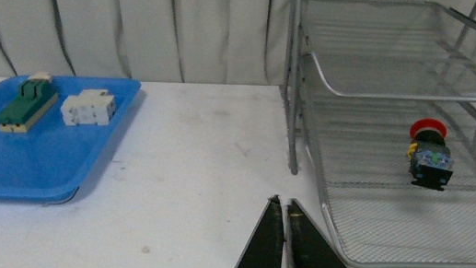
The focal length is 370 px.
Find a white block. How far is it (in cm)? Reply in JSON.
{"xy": [88, 107], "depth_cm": 58.2}
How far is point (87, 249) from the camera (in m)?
0.394
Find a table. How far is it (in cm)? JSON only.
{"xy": [199, 199], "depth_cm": 46.7}
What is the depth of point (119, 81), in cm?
69.5
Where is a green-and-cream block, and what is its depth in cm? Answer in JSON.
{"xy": [28, 103], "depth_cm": 60.8}
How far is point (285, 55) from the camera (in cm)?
69.6
